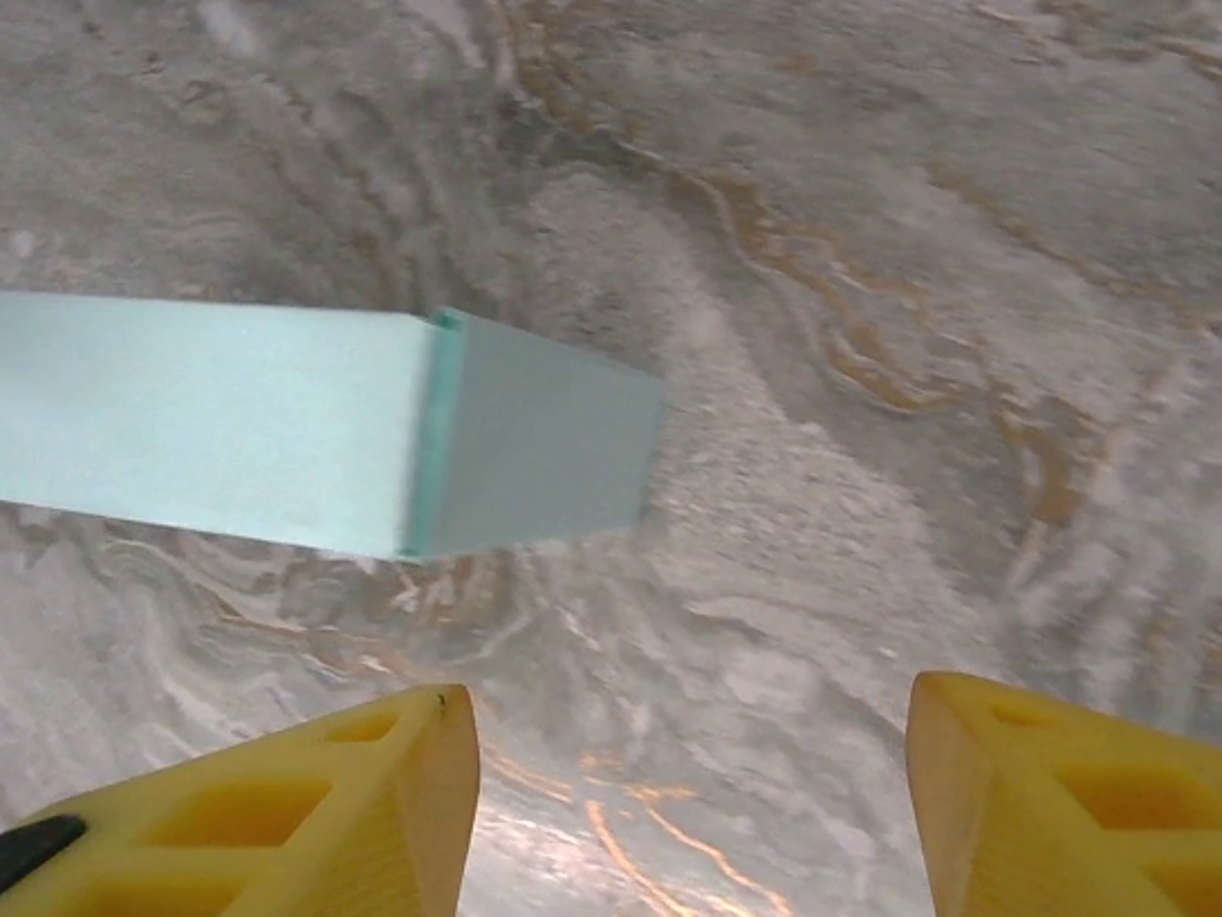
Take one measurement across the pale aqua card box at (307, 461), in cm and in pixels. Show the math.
Physical span ≈ 3.9 cm
Opposite edges: (304, 545), (314, 309)
Span in pixels = √((314 − 304)² + (545 − 309)²) = 236 px
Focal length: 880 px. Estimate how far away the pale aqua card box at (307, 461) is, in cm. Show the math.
Distance = focal length × physical span ÷ span in pixels = 880 × 3.9 ÷ 236 = 14.5 cm
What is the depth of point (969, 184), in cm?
21.7
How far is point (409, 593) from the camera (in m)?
0.257
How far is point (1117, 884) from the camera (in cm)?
5.5
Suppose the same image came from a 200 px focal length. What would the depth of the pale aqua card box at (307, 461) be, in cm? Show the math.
Distance = focal length × physical span ÷ span in pixels = 200 × 3.9 ÷ 236 = 3.3 cm
